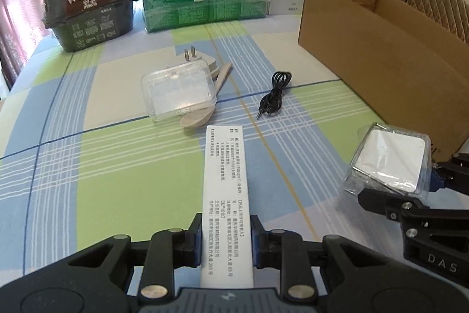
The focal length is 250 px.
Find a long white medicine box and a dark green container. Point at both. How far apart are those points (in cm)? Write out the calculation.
Long white medicine box: at (225, 193), depth ≈ 13.5 cm
Dark green container: at (89, 21), depth ≈ 37.7 cm
Gap across the image ≈ 38.8 cm
Depth gap = 37.7 - 13.5 = 24.2 cm
Distance = sqrt(gap across the image^2 + depth gap^2) = sqrt(38.8^2 + 24.2^2) = 45.7 cm
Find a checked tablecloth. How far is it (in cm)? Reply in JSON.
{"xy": [98, 153], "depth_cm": 26.6}
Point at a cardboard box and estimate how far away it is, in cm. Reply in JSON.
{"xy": [398, 55], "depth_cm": 23.4}
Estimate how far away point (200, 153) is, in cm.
26.7
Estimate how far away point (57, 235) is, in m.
0.201
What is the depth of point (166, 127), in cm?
29.1
